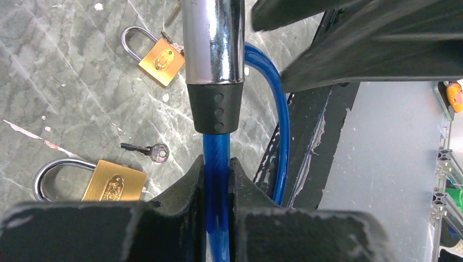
Prompt: How long is the padlock located at (161,64) in reality?
[A] 4.5 inches
[B] 0.6 inches
[C] 2.3 inches
[D] 1.2 inches
Response: [C] 2.3 inches

Prompt: Find the depth of the small key located at (156,151).
[A] 13.2 inches
[B] 8.6 inches
[C] 20.3 inches
Response: [B] 8.6 inches

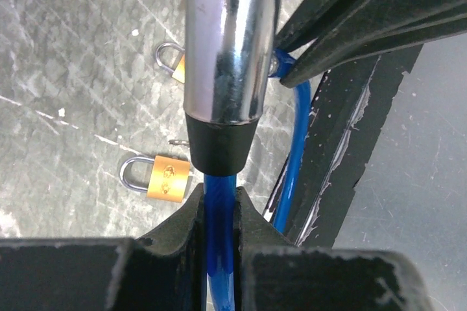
Prompt: Find the depth of the padlock located at (167,187).
[A] 12.2 inches
[B] 3.9 inches
[C] 6.9 inches
Response: [A] 12.2 inches

